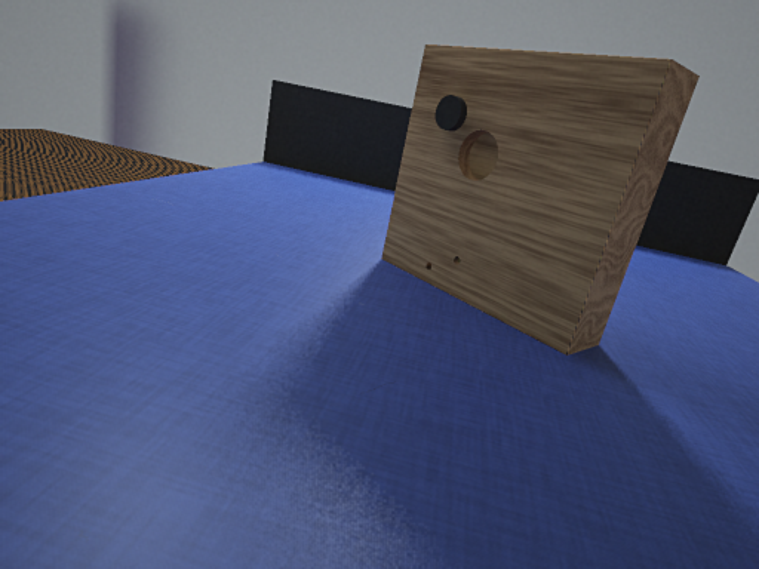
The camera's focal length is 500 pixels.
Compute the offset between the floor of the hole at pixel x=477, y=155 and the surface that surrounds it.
13 millimetres
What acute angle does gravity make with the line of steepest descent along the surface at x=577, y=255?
0 degrees
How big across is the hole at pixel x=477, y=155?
36 millimetres
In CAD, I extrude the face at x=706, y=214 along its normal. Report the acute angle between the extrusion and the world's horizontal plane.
0 degrees
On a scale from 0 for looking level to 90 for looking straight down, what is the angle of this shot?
19 degrees
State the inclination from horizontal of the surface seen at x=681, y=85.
90 degrees
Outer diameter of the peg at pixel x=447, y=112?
25 millimetres
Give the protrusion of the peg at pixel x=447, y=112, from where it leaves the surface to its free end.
7 millimetres
